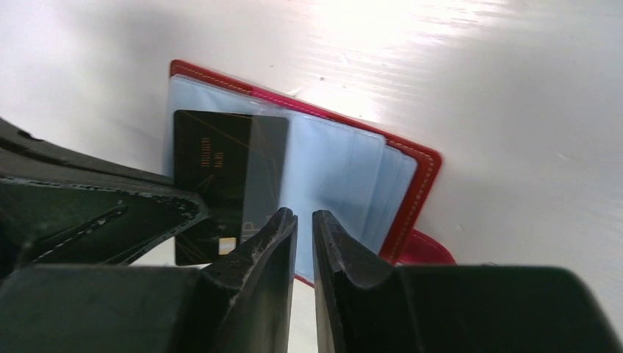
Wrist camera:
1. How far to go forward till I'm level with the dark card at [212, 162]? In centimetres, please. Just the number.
2.8
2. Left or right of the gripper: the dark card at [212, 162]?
left
